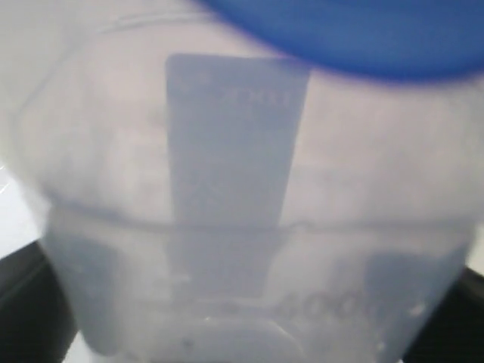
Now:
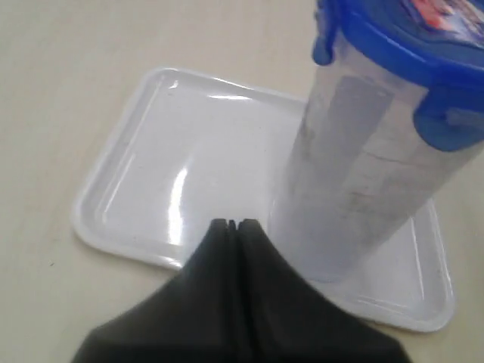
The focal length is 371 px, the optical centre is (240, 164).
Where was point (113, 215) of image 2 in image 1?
out of view
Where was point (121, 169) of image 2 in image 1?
out of view
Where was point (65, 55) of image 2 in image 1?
out of view
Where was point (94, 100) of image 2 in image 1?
out of view
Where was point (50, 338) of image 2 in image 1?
out of view
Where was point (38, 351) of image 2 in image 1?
out of view
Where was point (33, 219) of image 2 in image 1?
out of view
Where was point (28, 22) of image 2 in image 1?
out of view
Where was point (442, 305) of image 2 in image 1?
out of view
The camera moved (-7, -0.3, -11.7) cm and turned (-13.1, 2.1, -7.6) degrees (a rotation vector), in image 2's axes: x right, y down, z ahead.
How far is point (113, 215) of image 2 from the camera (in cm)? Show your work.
Same point in image 1: out of view, so can't triangulate
Depth by eye ≈ 25.7 cm
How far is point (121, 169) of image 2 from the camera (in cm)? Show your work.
Same point in image 1: out of view, so can't triangulate
Depth by eye ≈ 28.0 cm
